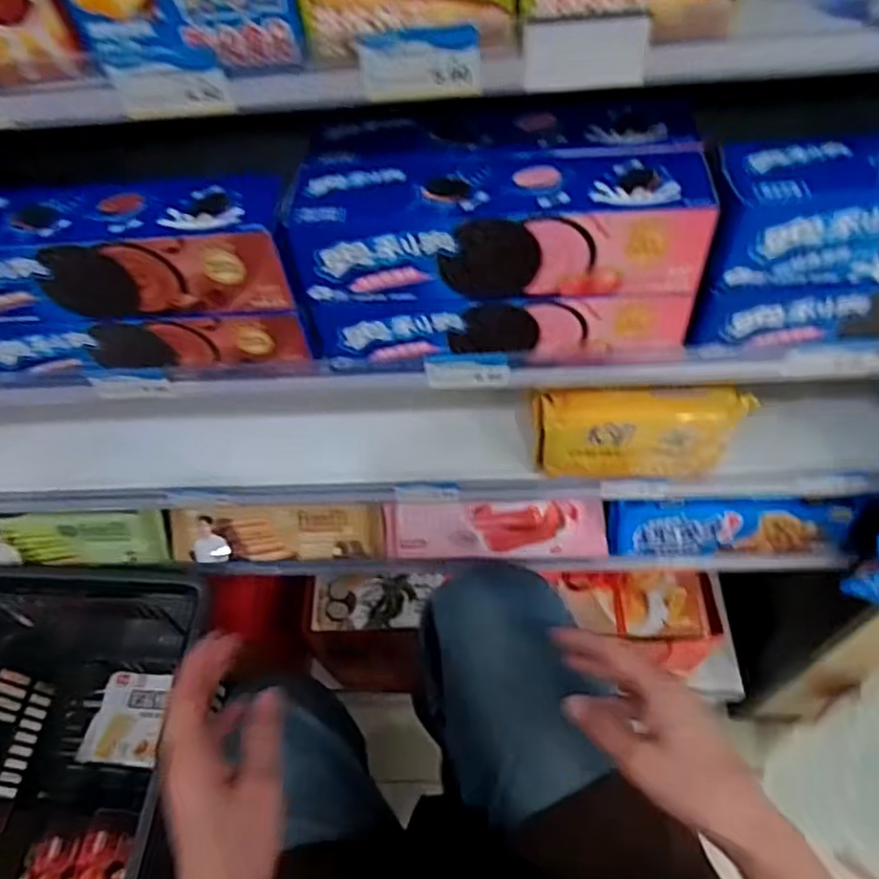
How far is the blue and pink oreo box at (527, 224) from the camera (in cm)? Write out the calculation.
Opposite edges: (286, 232), (716, 224)
True span: about 23.0 cm
Span in pixels = sqrt((716 - 286)^2 + (232 - 224)^2) = 430 px
Focal length: about 670 px
Depth = focal length * true span / span in pixels = 670 * 23.0 / 430 = 35.8 cm
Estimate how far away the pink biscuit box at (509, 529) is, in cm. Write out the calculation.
Opposite edges: (384, 527), (605, 527)
True span: about 21.6 cm
Span in pixels = 605 - 384 = 221 px
Depth = focal length * true span / span in pixels = 670 * 21.6 / 221 = 65.5 cm
